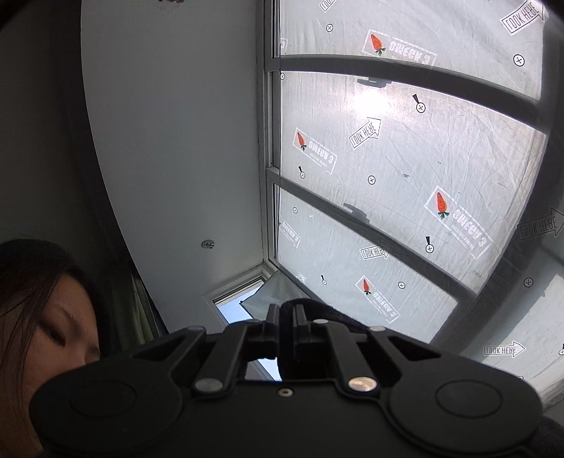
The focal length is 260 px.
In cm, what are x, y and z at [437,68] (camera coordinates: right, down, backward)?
(36.8, -43.1, -45.6)

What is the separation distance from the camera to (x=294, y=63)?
0.81m

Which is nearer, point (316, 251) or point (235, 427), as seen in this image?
point (235, 427)

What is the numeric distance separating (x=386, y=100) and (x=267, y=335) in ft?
2.44

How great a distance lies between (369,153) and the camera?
0.76m

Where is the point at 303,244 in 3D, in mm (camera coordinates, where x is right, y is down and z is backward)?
(78, -3, -1254)

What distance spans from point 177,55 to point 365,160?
2.635ft

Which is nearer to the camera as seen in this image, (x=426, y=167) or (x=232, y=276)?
(x=426, y=167)

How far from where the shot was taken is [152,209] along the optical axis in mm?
1034

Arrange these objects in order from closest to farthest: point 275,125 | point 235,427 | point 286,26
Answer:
point 235,427, point 286,26, point 275,125

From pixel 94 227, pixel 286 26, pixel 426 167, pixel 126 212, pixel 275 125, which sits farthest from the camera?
pixel 94 227

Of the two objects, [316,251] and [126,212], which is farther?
[316,251]

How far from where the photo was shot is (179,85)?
82.2 centimetres

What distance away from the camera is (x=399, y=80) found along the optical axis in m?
0.56

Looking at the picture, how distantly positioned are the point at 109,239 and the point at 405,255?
1.50m

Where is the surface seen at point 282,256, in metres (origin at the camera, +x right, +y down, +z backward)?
(-0.025, 0.063, -1.473)

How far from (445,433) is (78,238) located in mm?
1643

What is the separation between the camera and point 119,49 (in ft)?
1.92

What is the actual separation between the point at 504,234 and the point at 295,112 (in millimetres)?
838

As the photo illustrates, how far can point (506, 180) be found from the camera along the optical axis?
1.452ft

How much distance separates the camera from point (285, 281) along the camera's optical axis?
1.50 meters

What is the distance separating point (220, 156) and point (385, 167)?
0.73 meters

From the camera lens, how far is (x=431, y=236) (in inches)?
27.35
